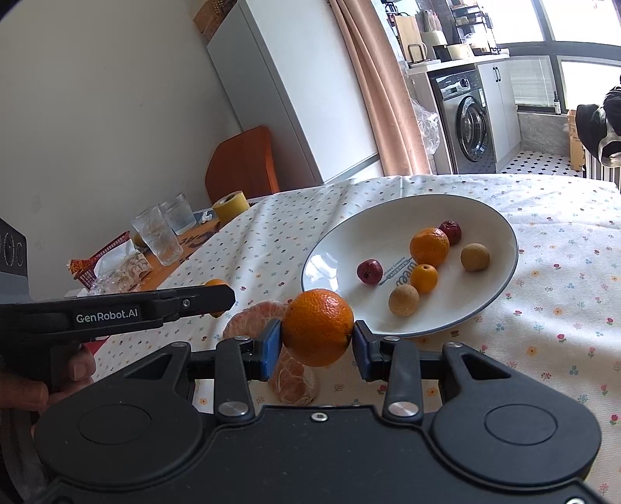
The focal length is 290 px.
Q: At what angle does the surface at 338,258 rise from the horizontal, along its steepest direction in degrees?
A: 41 deg
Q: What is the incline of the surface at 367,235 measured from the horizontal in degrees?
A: 40 deg
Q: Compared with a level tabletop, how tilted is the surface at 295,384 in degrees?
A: 31 deg
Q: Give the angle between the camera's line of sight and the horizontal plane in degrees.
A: 29 deg
